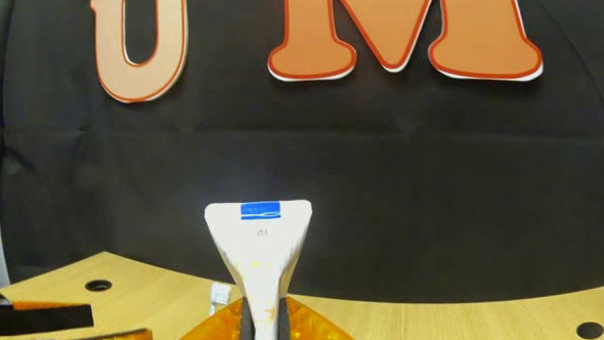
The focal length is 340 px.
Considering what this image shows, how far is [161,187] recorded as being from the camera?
0.555 metres

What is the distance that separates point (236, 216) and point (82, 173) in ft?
2.106

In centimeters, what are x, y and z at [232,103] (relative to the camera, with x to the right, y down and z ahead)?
(-9.9, -10.9, 46.1)

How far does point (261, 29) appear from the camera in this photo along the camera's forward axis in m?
0.412

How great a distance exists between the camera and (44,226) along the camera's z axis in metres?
0.617

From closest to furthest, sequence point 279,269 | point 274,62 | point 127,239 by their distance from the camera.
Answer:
point 279,269 < point 274,62 < point 127,239

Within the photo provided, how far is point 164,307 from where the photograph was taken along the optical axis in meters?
0.464

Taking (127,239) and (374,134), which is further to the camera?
(127,239)

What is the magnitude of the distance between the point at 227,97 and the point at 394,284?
1.331 feet

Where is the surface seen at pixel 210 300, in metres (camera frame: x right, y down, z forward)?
(-0.149, 0.254, 0.502)

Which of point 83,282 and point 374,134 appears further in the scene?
point 83,282

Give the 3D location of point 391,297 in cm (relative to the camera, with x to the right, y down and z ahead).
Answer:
(14.7, 22.8, 47.2)

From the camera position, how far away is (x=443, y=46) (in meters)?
0.337

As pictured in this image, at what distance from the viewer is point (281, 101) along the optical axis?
17.12 inches

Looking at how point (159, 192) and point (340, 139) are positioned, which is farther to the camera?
point (159, 192)

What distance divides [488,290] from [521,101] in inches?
12.22

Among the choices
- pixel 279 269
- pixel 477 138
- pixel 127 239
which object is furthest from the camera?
pixel 127 239

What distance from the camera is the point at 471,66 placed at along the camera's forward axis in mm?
332

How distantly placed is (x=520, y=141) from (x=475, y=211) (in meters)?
0.118

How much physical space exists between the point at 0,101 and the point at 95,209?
434 millimetres

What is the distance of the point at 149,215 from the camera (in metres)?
0.583

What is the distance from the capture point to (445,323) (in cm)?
40.2

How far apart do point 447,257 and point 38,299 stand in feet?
2.267
